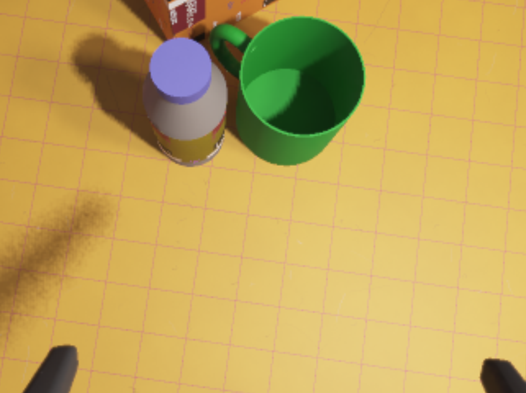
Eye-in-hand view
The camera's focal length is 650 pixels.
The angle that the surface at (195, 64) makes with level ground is 0 deg.
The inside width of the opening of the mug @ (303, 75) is 7 cm.
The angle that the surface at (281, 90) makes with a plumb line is 90 deg.
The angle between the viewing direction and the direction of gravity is 9 deg.
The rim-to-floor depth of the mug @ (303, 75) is 9 cm.
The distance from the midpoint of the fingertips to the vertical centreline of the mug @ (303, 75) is 14 cm.
